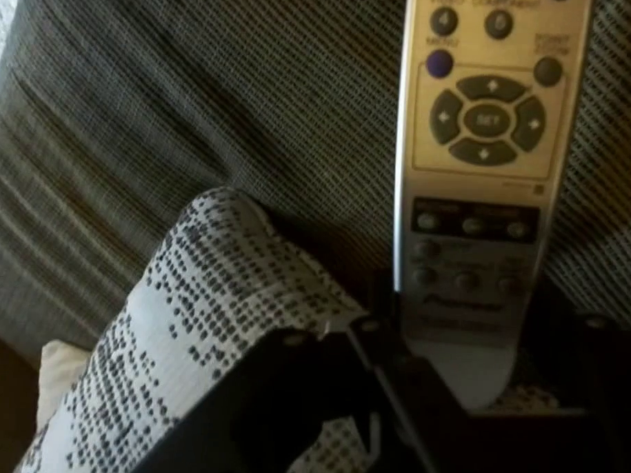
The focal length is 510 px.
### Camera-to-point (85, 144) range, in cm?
around 45.3 cm

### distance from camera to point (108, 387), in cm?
around 38.4 cm

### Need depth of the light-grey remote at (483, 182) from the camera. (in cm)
around 11.9 cm

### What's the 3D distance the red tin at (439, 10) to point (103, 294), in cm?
red tin not visible

